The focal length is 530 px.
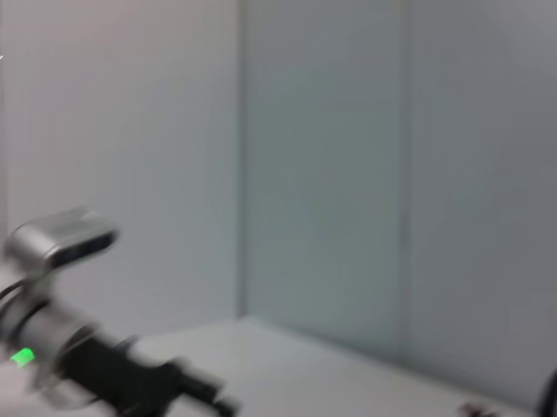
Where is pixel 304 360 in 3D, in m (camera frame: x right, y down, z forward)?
(0.031, 0.236, 0.827)

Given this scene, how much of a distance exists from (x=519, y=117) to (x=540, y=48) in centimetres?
8.6

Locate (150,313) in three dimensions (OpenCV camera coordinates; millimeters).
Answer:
(-237, 183, 935)

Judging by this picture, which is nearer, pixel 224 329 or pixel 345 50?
pixel 345 50

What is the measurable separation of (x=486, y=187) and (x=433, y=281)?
15.6 centimetres

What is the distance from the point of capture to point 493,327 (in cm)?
70.5

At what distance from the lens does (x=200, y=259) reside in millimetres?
984

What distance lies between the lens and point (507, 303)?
69.0 cm

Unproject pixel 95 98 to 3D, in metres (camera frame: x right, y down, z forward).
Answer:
(-0.313, -0.185, 0.880)

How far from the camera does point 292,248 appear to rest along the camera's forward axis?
3.097ft

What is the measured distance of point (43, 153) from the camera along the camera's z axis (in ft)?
2.733

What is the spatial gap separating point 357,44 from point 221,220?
0.406m

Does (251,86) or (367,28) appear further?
(251,86)

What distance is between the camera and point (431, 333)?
77.0cm

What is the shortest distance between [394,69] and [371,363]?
451mm

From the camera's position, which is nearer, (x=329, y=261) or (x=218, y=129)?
(x=329, y=261)

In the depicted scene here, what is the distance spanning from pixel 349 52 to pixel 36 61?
0.495m

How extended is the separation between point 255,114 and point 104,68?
27.8 cm

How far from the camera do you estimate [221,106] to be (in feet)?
3.315

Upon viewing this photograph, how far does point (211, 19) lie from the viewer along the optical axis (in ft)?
3.284

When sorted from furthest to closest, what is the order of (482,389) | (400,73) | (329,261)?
(329,261)
(400,73)
(482,389)

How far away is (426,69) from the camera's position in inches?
29.84

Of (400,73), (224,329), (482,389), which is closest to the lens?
(482,389)
